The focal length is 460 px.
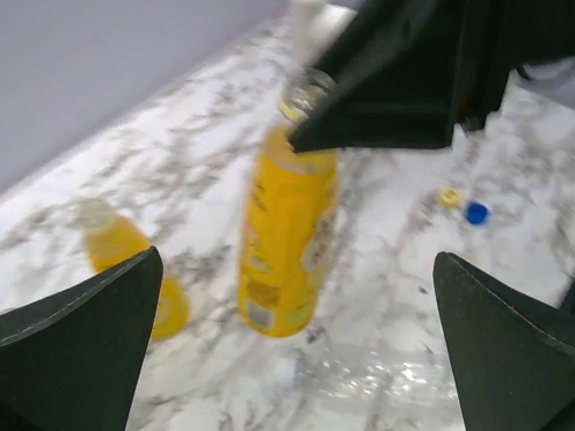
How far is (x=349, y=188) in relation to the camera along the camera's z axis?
0.668 metres

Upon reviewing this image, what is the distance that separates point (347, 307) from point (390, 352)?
7.4 centimetres

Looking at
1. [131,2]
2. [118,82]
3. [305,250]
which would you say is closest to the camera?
[305,250]

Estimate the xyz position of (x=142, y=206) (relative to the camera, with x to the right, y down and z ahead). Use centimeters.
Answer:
(-21.0, -1.3, 67.5)

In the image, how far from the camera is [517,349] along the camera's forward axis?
0.291 feet

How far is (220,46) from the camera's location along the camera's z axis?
35.54 inches

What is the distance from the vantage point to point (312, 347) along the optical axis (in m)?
0.531

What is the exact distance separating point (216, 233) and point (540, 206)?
46.1 cm

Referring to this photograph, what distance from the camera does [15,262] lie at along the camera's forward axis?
0.633m

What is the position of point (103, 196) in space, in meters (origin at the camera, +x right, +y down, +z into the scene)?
(-0.272, -0.029, 0.692)

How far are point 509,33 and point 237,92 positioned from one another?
678 millimetres

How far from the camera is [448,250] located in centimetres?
59.3

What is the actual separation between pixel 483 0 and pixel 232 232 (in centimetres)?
50.5

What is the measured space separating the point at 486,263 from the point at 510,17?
1.507ft

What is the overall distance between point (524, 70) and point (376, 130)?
0.077 metres

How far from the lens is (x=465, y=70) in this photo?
0.190 metres

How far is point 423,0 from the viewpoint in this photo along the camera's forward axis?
0.176 m

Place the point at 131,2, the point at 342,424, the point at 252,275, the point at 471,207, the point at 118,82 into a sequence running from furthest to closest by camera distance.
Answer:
the point at 118,82
the point at 131,2
the point at 471,207
the point at 342,424
the point at 252,275

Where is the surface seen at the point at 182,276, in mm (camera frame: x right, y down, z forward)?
(-135, 79, 601)

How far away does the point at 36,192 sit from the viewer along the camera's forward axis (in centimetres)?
70.5

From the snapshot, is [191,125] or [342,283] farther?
[191,125]

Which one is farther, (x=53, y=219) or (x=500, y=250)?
(x=53, y=219)

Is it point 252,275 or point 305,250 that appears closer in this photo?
point 305,250
